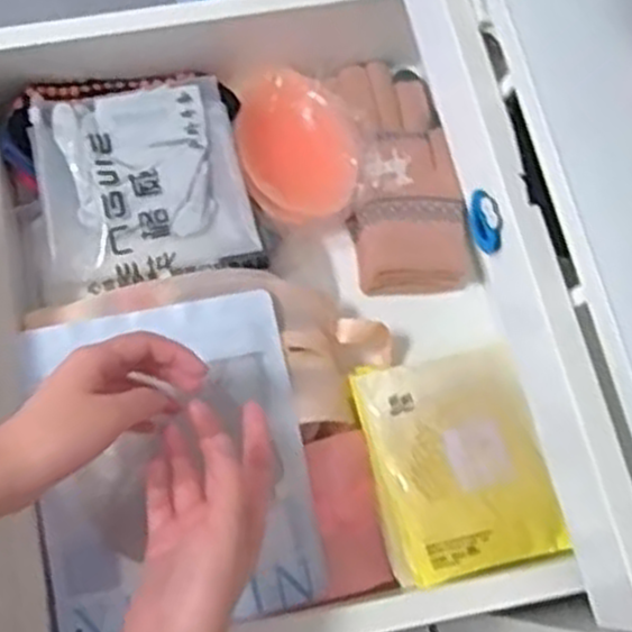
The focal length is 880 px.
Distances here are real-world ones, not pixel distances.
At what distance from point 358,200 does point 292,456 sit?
8.44 inches

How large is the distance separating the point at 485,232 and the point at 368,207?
171mm

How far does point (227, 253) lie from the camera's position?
660mm

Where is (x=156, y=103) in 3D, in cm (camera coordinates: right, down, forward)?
(-12.6, -16.7, 67.6)

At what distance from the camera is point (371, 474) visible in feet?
2.099

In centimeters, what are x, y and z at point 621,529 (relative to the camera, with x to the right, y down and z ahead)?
(15.9, 11.0, 49.1)

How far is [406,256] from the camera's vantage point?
2.289 feet

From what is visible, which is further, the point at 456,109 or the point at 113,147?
the point at 113,147

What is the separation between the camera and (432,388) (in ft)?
2.108

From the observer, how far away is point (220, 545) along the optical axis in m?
0.436

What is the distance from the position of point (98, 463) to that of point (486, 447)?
0.264 m

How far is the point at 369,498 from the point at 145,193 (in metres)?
0.275

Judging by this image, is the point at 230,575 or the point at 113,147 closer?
the point at 230,575

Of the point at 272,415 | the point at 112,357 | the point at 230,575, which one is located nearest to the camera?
the point at 230,575

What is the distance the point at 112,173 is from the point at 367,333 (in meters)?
0.226

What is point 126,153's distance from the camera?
656mm

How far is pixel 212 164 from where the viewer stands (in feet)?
2.184

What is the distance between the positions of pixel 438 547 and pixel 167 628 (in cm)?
23.3

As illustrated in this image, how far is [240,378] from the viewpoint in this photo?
610 millimetres

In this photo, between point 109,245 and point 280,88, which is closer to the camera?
point 109,245

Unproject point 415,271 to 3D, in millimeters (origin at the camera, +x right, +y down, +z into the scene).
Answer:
(77, -36, 701)

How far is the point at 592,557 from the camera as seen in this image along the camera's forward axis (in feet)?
1.880

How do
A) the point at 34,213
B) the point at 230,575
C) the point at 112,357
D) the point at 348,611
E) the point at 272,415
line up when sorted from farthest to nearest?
the point at 34,213, the point at 272,415, the point at 348,611, the point at 112,357, the point at 230,575
